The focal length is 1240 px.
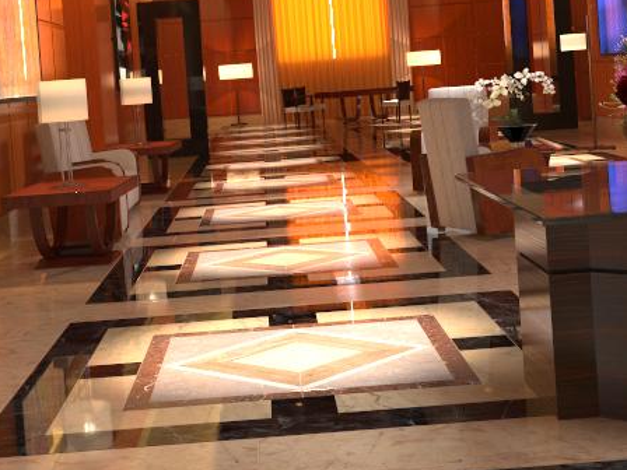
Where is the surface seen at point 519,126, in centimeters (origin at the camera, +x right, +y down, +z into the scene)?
(167, -88, 1002)

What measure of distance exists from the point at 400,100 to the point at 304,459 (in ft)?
72.1

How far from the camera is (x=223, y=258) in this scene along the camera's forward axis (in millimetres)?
8383

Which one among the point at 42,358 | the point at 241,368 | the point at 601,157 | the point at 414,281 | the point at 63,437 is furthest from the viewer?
the point at 601,157

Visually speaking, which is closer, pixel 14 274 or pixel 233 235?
pixel 14 274

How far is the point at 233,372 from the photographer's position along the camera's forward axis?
5158mm

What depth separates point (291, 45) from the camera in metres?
30.9

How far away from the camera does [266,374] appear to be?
5.09 metres

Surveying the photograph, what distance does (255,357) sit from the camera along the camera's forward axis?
5410mm

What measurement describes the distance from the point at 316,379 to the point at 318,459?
3.27 feet

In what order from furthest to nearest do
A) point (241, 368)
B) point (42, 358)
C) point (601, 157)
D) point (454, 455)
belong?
point (601, 157) > point (42, 358) > point (241, 368) > point (454, 455)

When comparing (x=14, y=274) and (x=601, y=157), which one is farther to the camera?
(x=601, y=157)

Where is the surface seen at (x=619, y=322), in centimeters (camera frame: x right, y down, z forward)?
(99, 28, 410)

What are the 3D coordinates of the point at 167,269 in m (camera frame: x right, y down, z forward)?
(-0.95, 0.22, 8.06)

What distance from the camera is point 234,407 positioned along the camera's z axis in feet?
15.2

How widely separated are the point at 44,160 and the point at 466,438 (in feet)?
20.1

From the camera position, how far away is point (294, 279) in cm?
734

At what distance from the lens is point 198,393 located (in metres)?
4.86

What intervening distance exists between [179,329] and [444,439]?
90.9 inches

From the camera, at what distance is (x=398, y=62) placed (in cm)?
3098

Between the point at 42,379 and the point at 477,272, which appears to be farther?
the point at 477,272

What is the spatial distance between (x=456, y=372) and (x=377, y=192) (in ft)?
23.5

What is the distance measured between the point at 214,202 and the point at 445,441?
27.1 feet
